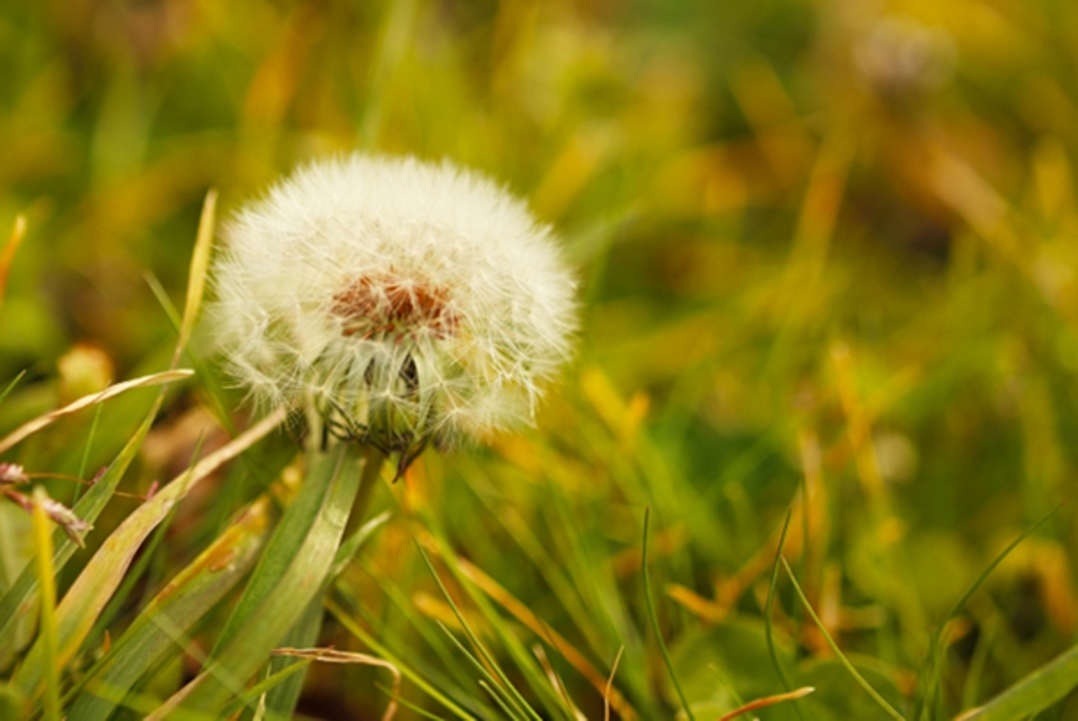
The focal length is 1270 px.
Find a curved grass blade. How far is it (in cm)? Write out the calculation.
Pixel: (123, 556)
Opposite edges: (15, 682), (277, 412)
Span in pixels = sqrt((277 - 15)^2 + (682 - 412)^2) = 376 px
Physical span ≈ 4.1 cm
Distance from the camera = focal length * physical span / span in pixels = 1270 * 4.1 / 376 = 13.8 cm
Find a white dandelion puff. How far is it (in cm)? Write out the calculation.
Pixel: (396, 302)
Opposite edges: (216, 270), (572, 331)
Span in pixels = sqrt((572 - 216)^2 + (331 - 270)^2) = 361 px
Physical span ≈ 4.3 cm
Distance from the camera = focal length * physical span / span in pixels = 1270 * 4.3 / 361 = 15.1 cm
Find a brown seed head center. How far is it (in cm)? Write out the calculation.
Pixel: (394, 308)
Opposite edges: (333, 304), (455, 315)
Span in pixels = sqrt((455 - 333)^2 + (315 - 304)^2) = 122 px
Physical span ≈ 1.4 cm
Distance from the camera = focal length * physical span / span in pixels = 1270 * 1.4 / 122 = 14.6 cm
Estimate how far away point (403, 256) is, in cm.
14.8
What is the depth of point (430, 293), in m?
0.15
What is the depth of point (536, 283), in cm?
15.6
